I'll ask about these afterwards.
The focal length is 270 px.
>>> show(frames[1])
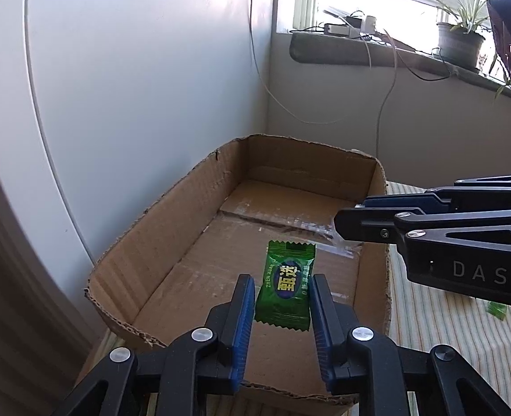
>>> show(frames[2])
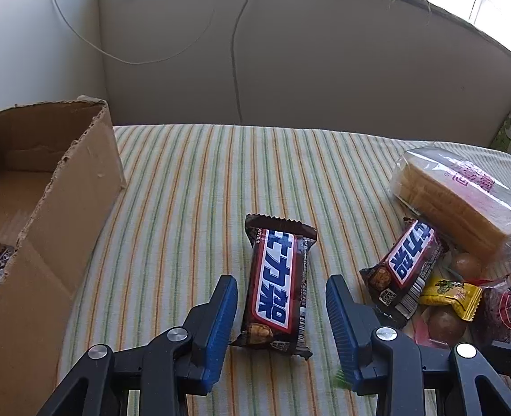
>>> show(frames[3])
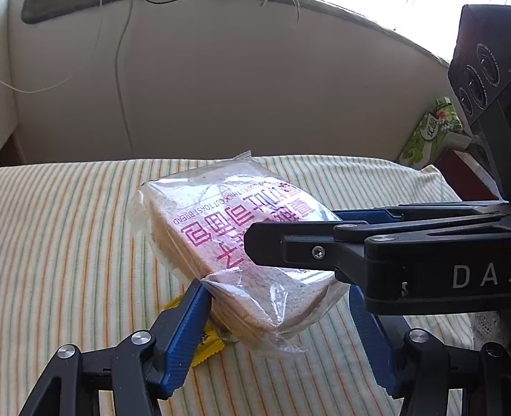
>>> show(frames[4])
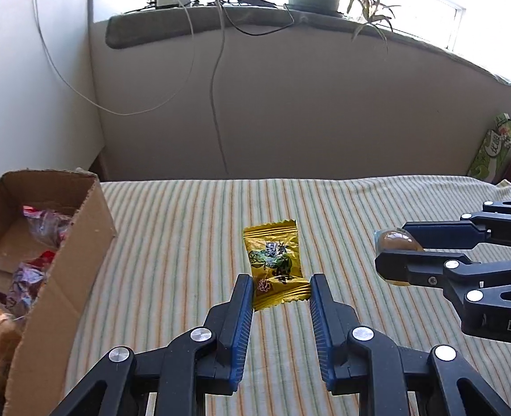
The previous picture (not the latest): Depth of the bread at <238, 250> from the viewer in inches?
4.8 inches

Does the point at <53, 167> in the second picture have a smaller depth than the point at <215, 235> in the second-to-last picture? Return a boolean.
false

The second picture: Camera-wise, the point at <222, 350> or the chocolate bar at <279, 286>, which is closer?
the point at <222, 350>

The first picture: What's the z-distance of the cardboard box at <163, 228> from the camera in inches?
8.4 inches

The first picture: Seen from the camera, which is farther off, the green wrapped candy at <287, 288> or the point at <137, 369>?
the green wrapped candy at <287, 288>

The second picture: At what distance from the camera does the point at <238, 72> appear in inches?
20.5 inches

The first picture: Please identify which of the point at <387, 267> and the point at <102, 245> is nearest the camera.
the point at <387, 267>

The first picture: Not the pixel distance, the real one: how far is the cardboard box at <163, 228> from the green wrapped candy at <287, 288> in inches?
5.2 inches

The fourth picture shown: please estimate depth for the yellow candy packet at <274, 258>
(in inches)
4.9 inches

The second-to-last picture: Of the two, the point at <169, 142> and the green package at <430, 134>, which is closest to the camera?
the point at <169, 142>

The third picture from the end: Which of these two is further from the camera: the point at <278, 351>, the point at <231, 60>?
the point at <231, 60>

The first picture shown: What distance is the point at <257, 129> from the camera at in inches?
24.5 inches

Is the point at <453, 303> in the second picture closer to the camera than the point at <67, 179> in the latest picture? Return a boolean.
true

